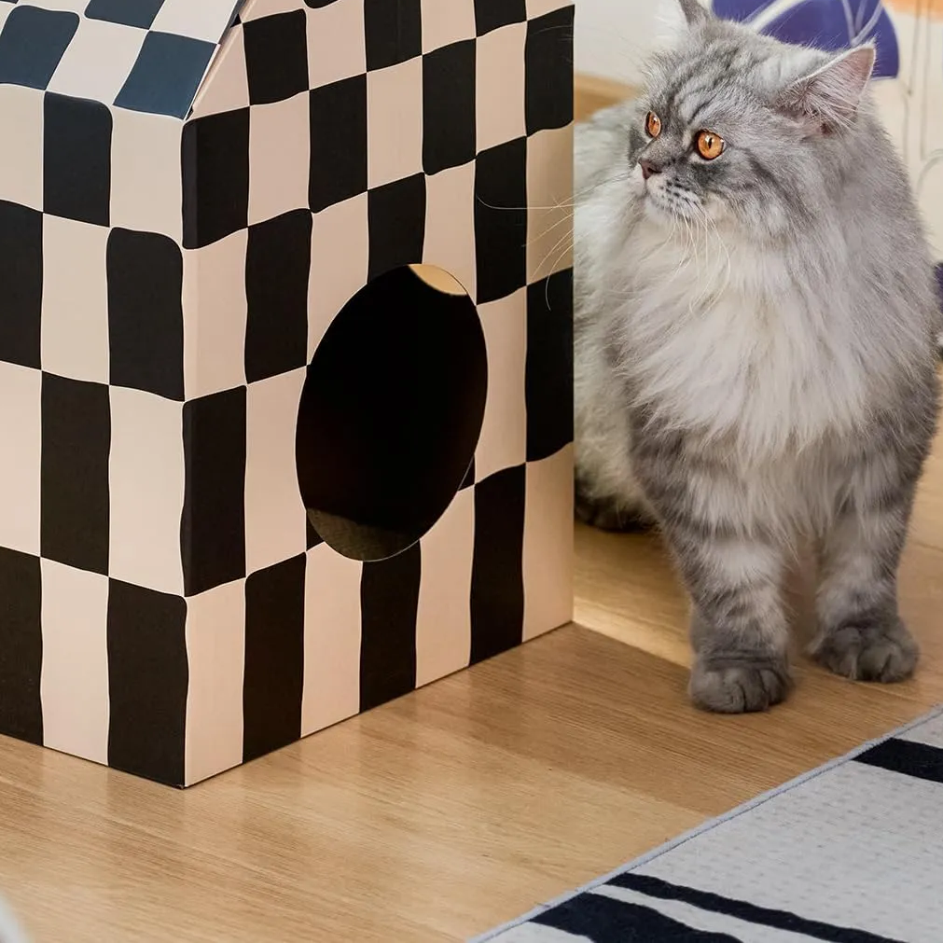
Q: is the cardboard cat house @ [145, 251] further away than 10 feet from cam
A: no
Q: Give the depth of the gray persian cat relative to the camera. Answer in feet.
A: 5.8 feet
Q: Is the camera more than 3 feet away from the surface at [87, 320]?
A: yes
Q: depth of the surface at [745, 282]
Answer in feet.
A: 5.7 feet
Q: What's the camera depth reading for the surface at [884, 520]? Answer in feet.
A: 6.0 feet
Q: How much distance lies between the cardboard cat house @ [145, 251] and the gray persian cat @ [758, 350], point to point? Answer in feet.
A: 1.2 feet
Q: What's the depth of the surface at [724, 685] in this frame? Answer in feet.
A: 5.9 feet
